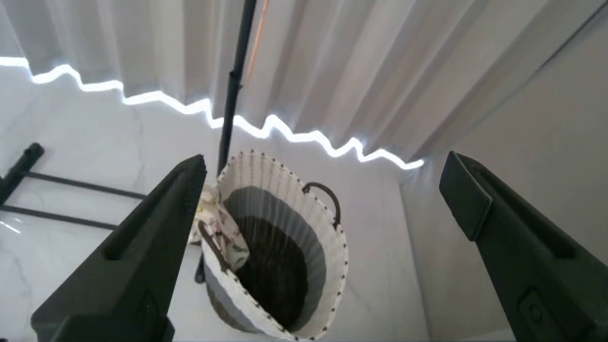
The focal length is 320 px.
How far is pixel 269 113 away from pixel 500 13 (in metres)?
0.92

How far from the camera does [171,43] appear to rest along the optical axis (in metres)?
1.18

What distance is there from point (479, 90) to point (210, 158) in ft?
3.70

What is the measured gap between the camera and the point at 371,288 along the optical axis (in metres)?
1.32

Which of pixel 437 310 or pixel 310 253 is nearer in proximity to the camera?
pixel 310 253

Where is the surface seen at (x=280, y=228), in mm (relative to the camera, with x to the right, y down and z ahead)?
(-85, 205, 1139)

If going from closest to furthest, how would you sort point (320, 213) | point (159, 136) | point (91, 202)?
point (320, 213)
point (91, 202)
point (159, 136)

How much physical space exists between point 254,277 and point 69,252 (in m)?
0.63

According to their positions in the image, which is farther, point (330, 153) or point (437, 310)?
point (330, 153)

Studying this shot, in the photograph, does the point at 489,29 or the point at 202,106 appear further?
the point at 202,106

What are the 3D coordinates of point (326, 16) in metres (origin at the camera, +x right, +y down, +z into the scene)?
(0.075, -0.514, 1.044)

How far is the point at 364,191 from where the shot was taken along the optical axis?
1552mm

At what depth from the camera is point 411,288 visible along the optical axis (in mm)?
1377

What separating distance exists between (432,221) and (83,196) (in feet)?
4.68

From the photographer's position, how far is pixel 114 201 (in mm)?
1166

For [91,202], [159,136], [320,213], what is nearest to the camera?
[320,213]

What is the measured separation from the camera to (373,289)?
131.6 cm

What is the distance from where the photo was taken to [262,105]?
136.0cm

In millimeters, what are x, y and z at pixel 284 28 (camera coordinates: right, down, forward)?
(-67, -486, 1077)

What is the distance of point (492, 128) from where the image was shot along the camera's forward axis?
4.119ft

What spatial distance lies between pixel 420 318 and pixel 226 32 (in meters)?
1.36

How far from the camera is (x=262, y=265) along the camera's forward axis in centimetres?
119.6

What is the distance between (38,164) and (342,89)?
3.898 ft
